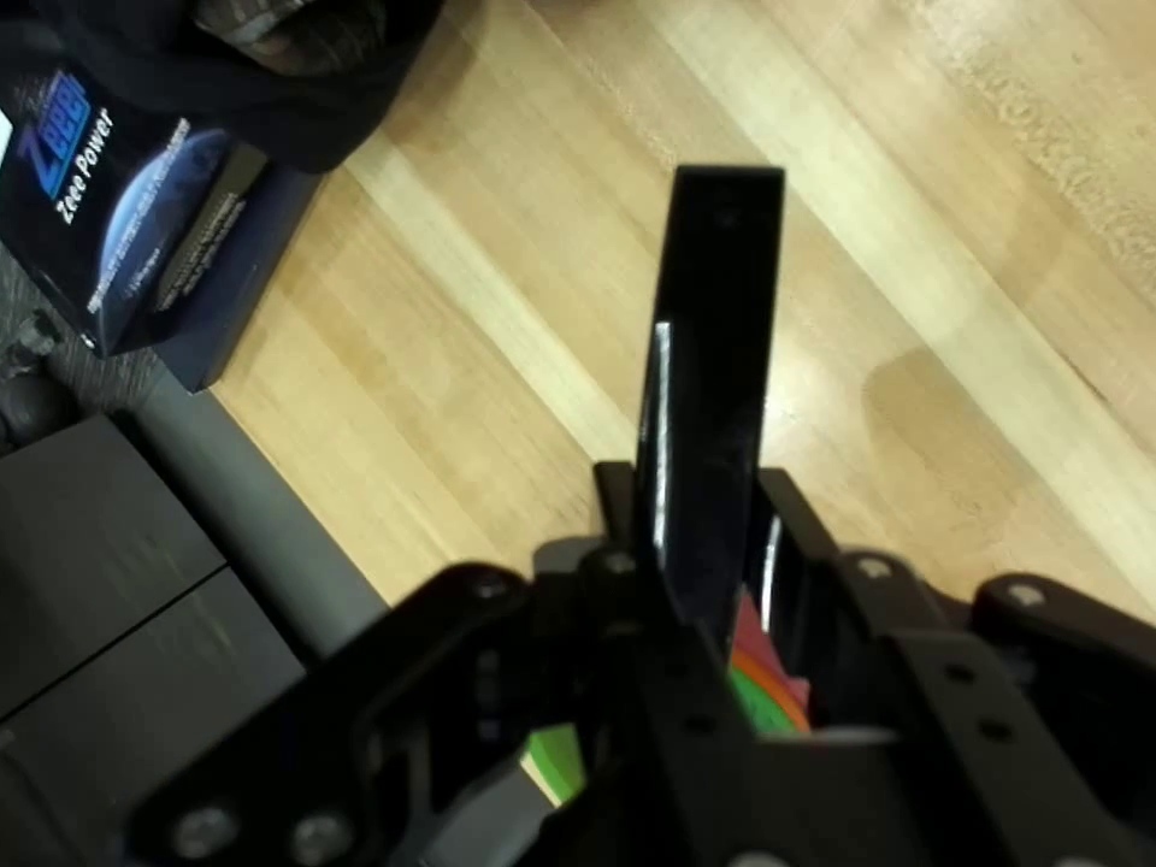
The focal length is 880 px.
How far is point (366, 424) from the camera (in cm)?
42.9
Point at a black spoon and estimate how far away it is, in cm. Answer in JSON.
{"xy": [715, 348], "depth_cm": 14.8}
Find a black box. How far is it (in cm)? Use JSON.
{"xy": [94, 194], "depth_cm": 37.0}
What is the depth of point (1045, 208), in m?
0.25
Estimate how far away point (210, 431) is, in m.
2.35
